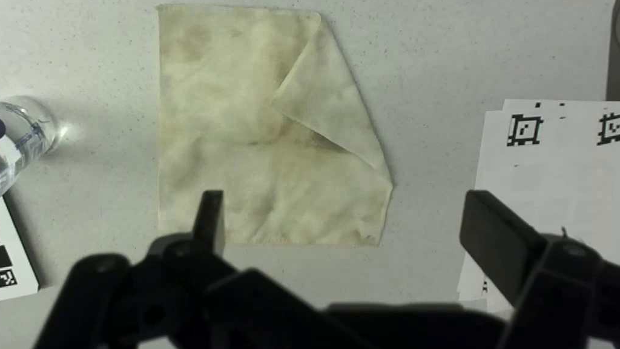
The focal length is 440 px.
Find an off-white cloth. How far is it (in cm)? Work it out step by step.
Pixel: (267, 139)
Edges: (275, 10), (275, 242)
Size in the image = 242 - 10 = 232 px
Actual size: about 28.4 cm
Depth = focal length * actual size / size in the image = 440 * 28.4 / 232 = 53.9 cm
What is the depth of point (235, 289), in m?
0.093
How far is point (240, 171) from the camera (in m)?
0.531
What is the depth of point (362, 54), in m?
0.490
